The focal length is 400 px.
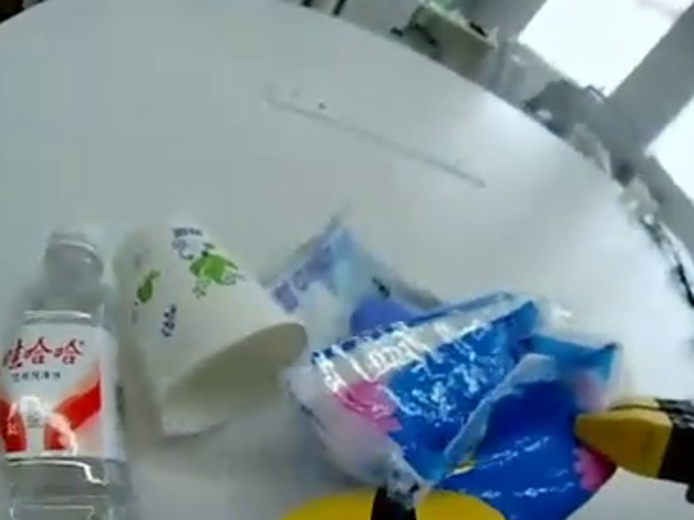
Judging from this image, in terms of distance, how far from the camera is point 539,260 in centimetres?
43.9

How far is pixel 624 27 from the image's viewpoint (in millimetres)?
2363

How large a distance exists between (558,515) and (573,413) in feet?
0.163

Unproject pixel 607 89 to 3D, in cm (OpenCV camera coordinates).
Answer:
(201.2, -145.7, 251.8)

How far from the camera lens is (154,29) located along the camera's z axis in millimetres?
443

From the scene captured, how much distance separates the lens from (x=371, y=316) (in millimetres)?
246

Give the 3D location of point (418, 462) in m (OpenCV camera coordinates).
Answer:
(0.022, 0.063, 0.113)

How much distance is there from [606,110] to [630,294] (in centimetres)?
227.6

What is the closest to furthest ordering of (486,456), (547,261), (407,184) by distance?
1. (486,456)
2. (407,184)
3. (547,261)

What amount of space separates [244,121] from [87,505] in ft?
1.108

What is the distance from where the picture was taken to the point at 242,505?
15.1 centimetres

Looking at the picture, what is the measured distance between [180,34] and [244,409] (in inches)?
19.77

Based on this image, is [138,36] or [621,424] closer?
[621,424]

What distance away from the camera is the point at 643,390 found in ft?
1.217

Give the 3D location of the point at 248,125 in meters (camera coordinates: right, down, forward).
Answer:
(-0.092, -0.127, 0.355)

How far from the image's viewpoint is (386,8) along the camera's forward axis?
2576 millimetres

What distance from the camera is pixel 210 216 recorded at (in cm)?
26.1

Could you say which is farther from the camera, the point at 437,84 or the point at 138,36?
the point at 437,84

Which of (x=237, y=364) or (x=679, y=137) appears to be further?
(x=679, y=137)

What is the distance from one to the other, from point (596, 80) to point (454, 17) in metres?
1.268

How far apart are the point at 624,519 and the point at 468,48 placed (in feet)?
11.901

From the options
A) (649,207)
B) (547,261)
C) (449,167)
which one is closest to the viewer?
(547,261)

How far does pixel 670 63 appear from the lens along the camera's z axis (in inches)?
76.53
